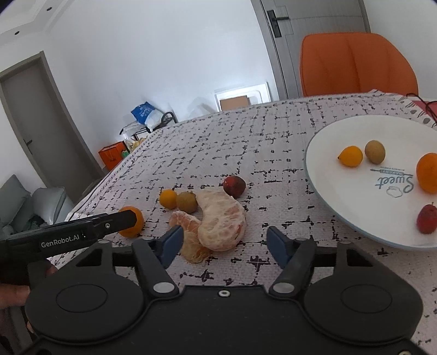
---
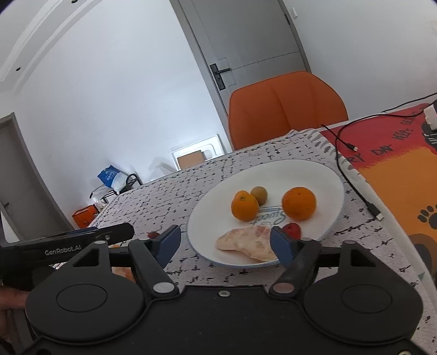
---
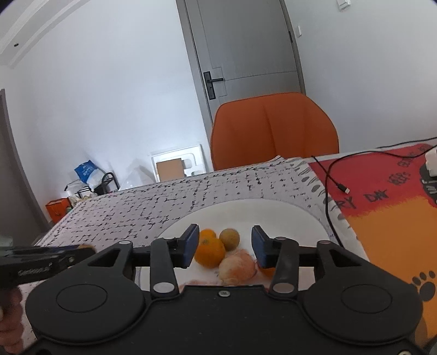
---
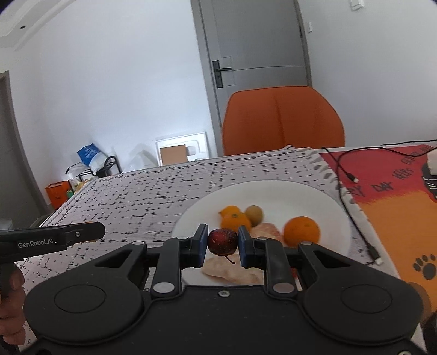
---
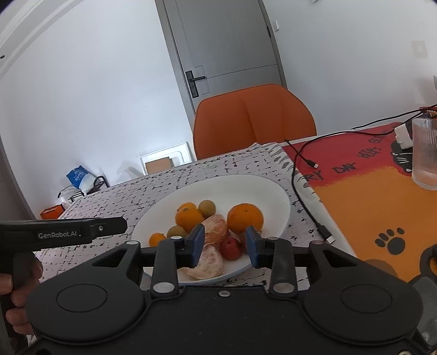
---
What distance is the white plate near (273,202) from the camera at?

roughly 25.2 centimetres

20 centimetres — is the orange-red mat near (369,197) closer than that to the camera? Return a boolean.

false

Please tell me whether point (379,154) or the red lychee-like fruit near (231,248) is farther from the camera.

point (379,154)

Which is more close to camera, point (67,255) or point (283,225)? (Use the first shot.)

point (283,225)

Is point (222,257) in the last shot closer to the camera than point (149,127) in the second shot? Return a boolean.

true

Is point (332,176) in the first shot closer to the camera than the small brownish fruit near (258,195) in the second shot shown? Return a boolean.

true

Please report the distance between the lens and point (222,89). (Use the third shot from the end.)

roughly 152.6 centimetres

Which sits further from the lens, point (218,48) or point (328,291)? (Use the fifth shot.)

point (218,48)

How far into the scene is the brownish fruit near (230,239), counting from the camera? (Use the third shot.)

roughly 24.0 centimetres

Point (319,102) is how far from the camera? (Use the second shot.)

roughly 69.9 centimetres

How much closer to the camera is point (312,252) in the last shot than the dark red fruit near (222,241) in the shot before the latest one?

3.6 centimetres

